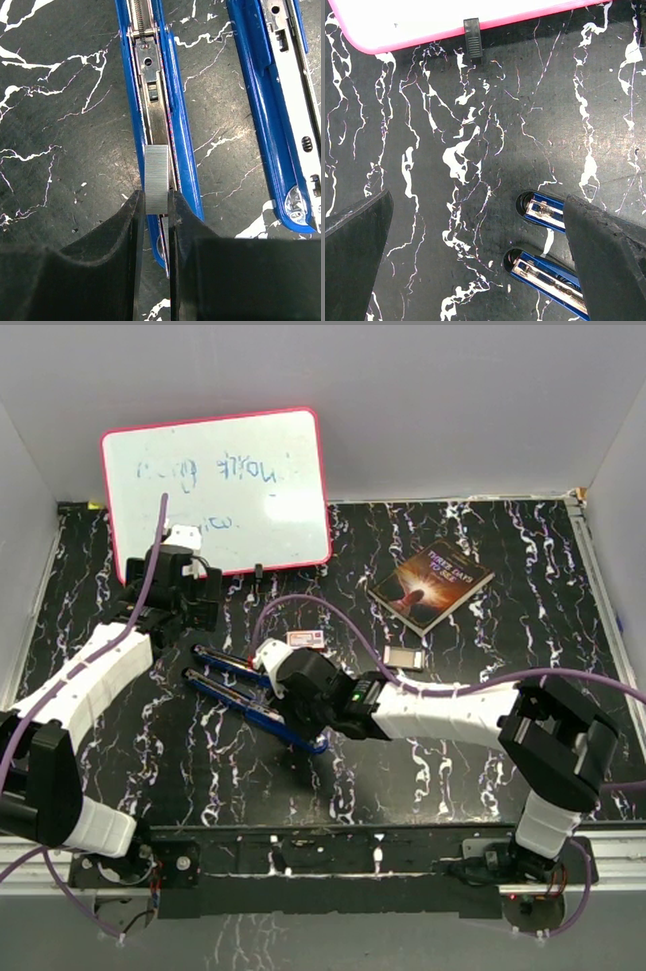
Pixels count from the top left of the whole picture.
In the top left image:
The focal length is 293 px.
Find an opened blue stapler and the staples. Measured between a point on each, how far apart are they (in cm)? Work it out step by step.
Opened blue stapler: pixel (283, 99), depth ≈ 15.1 cm
Staples: pixel (157, 174), depth ≈ 14.5 cm
Gap in the image plane ≈ 7.6 cm
Depth gap = 15.1 - 14.5 = 0.6 cm
Distance = √(gap in the image plane² + depth gap²) = √(7.6² + 0.6²) = 7.6 cm
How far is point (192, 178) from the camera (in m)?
0.17
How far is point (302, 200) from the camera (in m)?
0.17
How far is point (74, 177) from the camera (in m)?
0.19
